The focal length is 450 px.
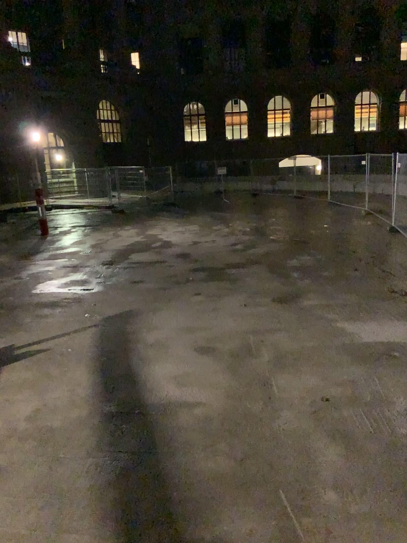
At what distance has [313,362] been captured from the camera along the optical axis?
14.5ft

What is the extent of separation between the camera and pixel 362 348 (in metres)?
4.67

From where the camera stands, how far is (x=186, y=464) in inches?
123

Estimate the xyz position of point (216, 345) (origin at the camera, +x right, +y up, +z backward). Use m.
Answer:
(0.15, -0.88, -4.95)

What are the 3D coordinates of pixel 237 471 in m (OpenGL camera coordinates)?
(0.24, -1.39, -3.05)

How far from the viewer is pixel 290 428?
3.45 m

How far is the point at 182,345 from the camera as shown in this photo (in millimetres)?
4977

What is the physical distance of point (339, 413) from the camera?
3.60m

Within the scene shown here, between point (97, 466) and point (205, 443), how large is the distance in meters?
0.79

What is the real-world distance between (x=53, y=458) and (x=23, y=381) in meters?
1.30

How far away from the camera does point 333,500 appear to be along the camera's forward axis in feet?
9.10

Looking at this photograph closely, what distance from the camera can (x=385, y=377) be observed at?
13.4 ft

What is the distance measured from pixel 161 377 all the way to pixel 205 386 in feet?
1.53

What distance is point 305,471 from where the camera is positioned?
9.91ft

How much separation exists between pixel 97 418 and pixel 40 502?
890mm

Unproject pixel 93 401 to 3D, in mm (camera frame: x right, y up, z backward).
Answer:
(-962, -1190, -3959)
